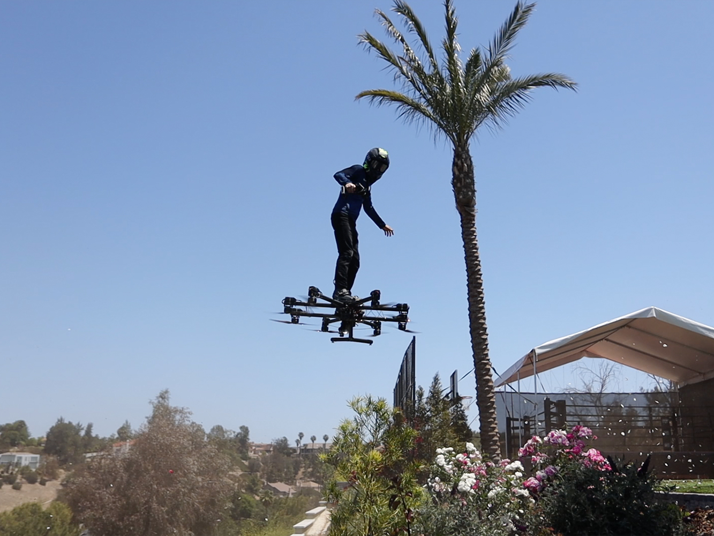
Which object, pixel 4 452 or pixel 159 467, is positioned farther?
pixel 4 452

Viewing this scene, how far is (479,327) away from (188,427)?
1332 inches

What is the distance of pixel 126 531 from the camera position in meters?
36.5

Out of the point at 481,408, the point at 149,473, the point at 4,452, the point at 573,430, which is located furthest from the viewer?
the point at 4,452

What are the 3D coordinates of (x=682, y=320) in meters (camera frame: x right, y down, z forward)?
(7.06, 1.13, 13.36)

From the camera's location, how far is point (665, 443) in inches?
665

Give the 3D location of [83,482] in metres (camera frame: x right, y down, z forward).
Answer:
(-16.38, 12.81, 37.61)

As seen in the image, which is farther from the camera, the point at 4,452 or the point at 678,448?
the point at 4,452

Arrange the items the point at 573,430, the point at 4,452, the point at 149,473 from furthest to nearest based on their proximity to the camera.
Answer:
the point at 4,452 → the point at 149,473 → the point at 573,430

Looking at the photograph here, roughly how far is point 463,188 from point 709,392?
409 inches

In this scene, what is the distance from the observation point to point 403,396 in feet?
52.8

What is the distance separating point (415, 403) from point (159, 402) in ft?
104

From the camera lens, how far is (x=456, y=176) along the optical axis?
12907mm

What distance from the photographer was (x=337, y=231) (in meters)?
6.45

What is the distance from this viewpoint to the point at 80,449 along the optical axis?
46.0m

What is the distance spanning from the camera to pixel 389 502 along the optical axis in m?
6.26

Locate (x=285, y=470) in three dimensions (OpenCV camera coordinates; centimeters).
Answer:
(-677, 1924, 5943)

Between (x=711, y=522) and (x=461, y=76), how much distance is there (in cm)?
932

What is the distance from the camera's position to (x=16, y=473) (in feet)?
139

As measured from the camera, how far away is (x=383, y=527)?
606cm

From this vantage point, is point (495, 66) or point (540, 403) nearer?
point (495, 66)

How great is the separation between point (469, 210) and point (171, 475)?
3179 centimetres

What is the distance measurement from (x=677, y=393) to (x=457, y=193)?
39.9 ft
